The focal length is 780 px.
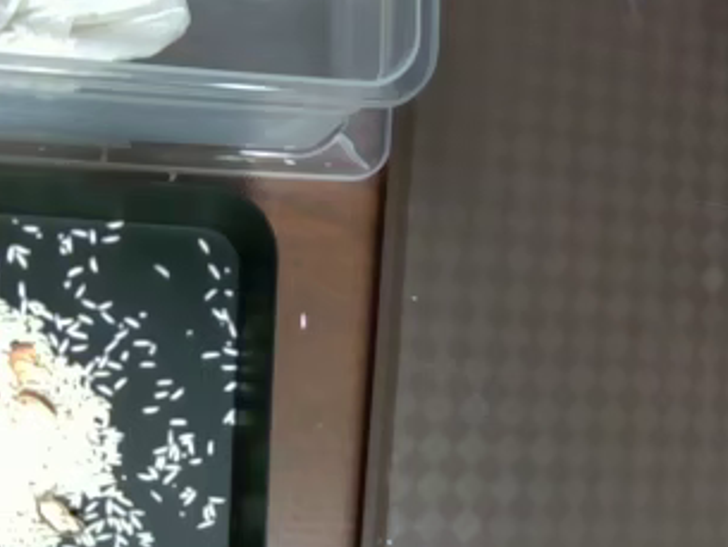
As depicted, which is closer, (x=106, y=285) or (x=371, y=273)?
(x=106, y=285)

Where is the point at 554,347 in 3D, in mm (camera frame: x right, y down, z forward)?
(90, 35, 366)

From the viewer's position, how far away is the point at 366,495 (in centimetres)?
33.4

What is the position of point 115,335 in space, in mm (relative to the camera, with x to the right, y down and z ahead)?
(-101, 26, 313)

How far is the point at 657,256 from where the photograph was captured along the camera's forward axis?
38.6 cm

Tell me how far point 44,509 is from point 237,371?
0.308 feet

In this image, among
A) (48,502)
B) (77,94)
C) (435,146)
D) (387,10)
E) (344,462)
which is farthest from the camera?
(435,146)

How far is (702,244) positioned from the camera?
0.394 meters

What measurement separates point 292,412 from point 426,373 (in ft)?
0.205

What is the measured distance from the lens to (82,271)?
0.313m

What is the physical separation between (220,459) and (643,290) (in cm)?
21.8

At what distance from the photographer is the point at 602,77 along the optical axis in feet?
1.277

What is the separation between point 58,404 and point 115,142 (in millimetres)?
108

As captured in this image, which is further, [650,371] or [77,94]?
[650,371]

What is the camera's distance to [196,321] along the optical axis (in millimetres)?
323

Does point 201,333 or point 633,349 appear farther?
point 633,349

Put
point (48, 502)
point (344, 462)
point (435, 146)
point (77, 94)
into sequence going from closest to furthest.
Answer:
point (77, 94) < point (48, 502) < point (344, 462) < point (435, 146)

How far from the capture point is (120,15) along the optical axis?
0.301 m

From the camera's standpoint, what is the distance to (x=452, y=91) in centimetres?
36.6

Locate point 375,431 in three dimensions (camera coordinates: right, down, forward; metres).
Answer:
(0.005, 0.069, 0.338)

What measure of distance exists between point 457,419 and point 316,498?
2.86 inches

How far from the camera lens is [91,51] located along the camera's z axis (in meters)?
0.298

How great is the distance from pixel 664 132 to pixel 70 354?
30.0cm
